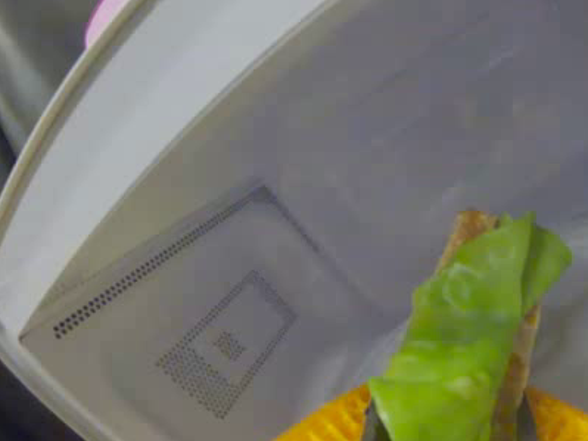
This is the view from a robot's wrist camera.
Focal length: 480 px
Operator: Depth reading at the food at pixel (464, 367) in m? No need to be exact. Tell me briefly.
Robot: 0.10 m from the camera.
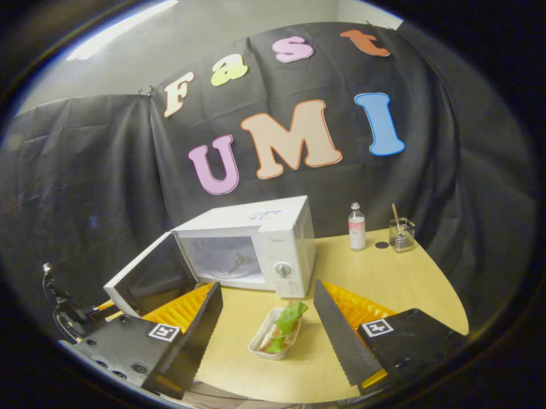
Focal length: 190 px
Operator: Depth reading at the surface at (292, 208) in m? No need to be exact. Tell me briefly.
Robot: 0.53 m from the camera.
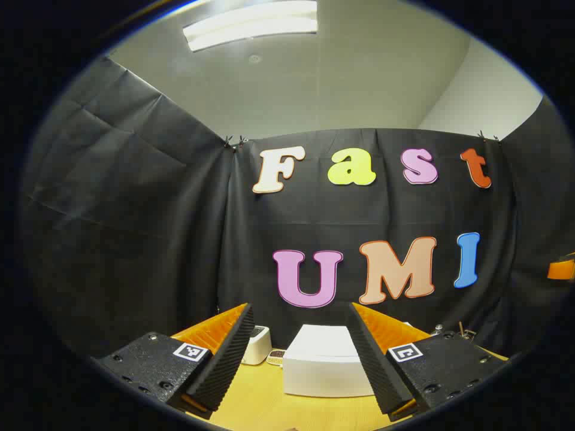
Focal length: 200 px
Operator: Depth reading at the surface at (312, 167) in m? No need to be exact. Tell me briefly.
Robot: 0.90 m from the camera.
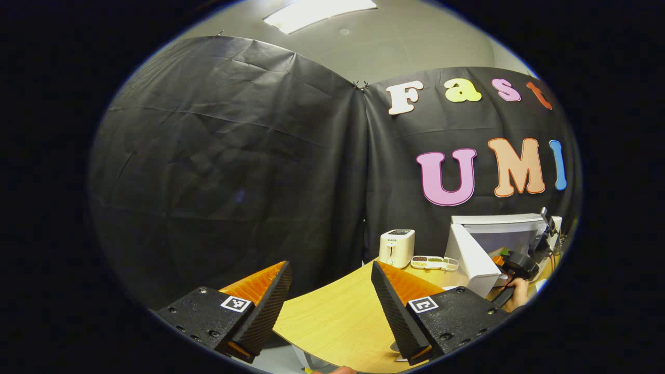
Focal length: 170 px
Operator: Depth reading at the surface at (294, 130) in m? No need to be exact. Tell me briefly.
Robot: 0.61 m from the camera.
